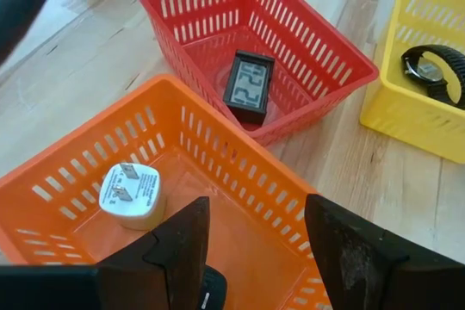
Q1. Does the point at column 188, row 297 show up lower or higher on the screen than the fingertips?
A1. Lower

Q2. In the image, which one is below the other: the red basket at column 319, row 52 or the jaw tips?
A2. The jaw tips

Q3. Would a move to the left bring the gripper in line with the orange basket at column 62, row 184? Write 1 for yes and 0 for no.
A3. 1

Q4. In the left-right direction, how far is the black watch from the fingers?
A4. Right 18 centimeters

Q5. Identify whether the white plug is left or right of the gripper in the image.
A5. Left

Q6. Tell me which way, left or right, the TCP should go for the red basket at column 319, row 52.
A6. Right

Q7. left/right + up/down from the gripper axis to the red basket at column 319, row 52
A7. Right 6 centimeters and up 6 centimeters

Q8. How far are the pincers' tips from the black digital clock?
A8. 14 centimeters

